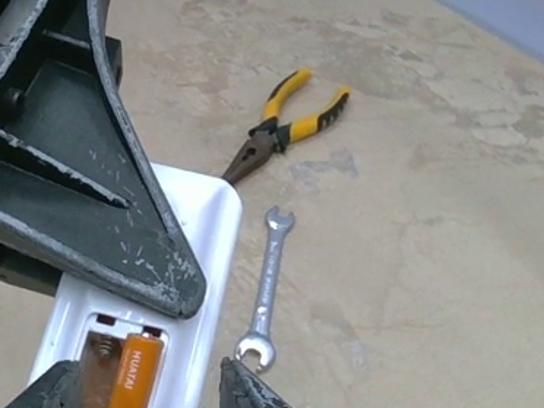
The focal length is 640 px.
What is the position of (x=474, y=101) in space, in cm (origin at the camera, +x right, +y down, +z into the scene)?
(17.1, -8.7, 59.9)

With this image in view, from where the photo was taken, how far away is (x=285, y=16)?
2.194 feet

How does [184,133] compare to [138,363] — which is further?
[184,133]

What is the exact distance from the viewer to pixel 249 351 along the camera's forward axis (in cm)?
39.2

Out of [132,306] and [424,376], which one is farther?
[424,376]

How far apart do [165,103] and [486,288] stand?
0.965 feet

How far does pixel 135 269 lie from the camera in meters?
0.172

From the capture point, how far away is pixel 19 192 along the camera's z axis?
6.83 inches

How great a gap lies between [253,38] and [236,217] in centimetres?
46.4

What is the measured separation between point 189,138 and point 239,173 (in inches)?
2.41

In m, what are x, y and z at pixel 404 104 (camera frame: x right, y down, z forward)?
(0.110, -0.084, 0.586)

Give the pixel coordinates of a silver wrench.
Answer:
(263,291)

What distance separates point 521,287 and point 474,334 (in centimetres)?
5.6

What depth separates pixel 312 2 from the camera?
2.268 ft

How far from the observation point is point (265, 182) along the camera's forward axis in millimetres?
501

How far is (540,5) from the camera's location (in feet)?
2.194

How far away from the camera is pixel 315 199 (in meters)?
0.493

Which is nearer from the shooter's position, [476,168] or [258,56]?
[476,168]
